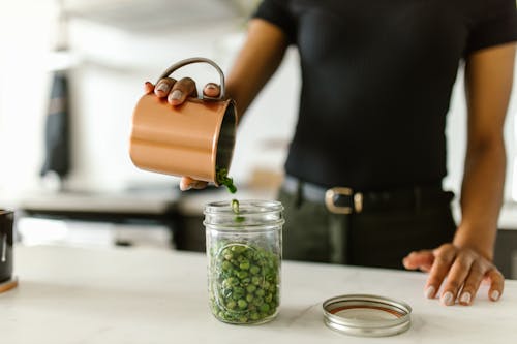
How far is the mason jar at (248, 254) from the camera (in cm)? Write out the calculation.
Endpoints: (243, 200), (243, 324)
Physical span ≈ 15.8 cm
Span in the image = 324 − 200 = 124 px
Focal length ≈ 520 px
Distance from the camera = focal length × physical span / span in the image = 520 × 15.8 / 124 = 66.3 cm
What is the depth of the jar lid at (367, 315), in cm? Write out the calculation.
Endpoints: (323, 312), (411, 317)
Physical span ≈ 11.5 cm
Span in the image = √((411 − 323)² + (317 − 312)²) = 88 px
Distance from the camera = focal length × physical span / span in the image = 520 × 11.5 / 88 = 68.0 cm
